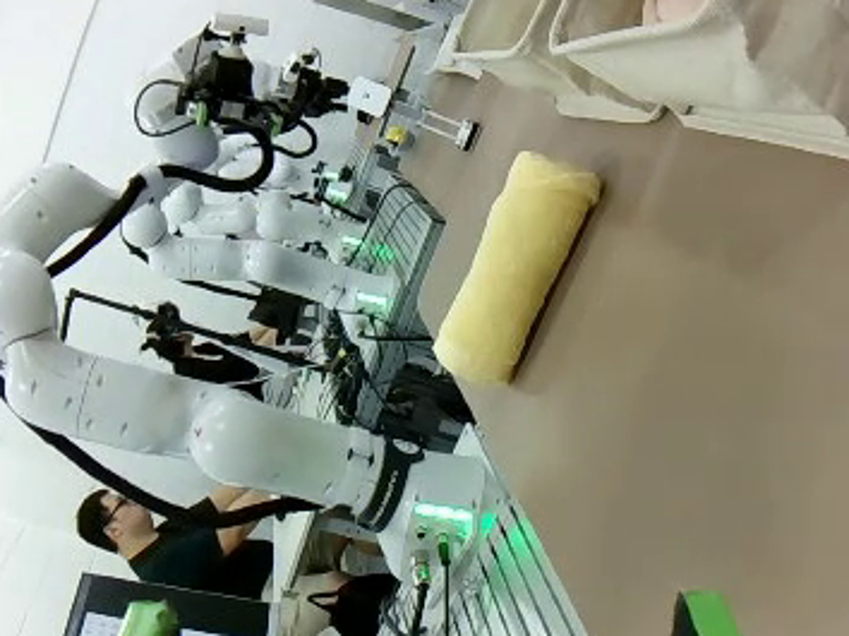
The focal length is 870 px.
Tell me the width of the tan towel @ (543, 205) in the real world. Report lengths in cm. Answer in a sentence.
Edge to edge, the tan towel @ (543, 205) spans 7.2 centimeters.
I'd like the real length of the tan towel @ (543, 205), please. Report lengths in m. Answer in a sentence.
In the real world, the longest dimension of the tan towel @ (543, 205) is about 0.207 meters.
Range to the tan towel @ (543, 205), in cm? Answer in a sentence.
Seen from the camera, the tan towel @ (543, 205) lies at a depth of 72.6 centimeters.
